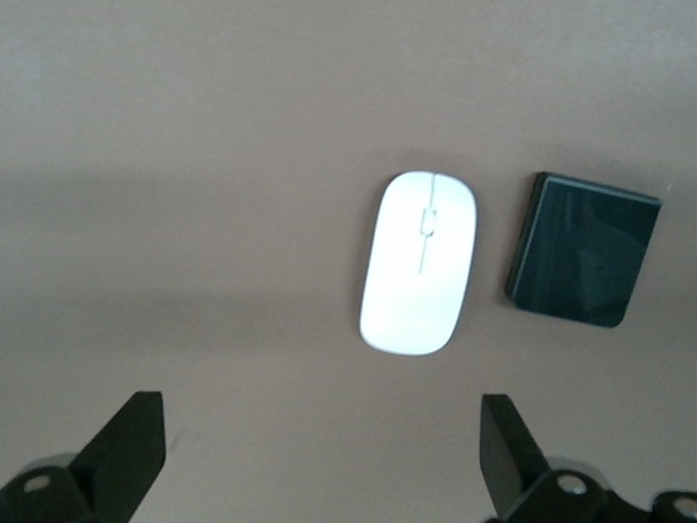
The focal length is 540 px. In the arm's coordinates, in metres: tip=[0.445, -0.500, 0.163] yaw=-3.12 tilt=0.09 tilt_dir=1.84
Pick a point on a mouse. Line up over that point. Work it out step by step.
Mouse: at (425, 232)
Spot straight below the gripper: (333, 276)
Offset right in the image ≈ 0.053 m
Offset up in the image ≈ 0.031 m
Image right, in the arm's axes = (cos(yaw), sin(yaw)) = (cos(-3.12), sin(-3.12)) = (-1.000, -0.022)
Image up, in the arm's axes = (-sin(yaw), cos(yaw)) = (0.022, -1.000)
Move = offset right · image right + offset up · image up = 0.053 · (-1.000, -0.022) + 0.031 · (0.022, -1.000) = (-0.052, -0.032) m
Target = tip + move = (0.445, -0.500) + (-0.052, -0.032) = (0.393, -0.532) m
Length of the move = √((-0.052)² + (-0.032)²) = 0.061 m
Lined up to begin with (within 0.02 m)? 0.061 ≥ 0.02, so no
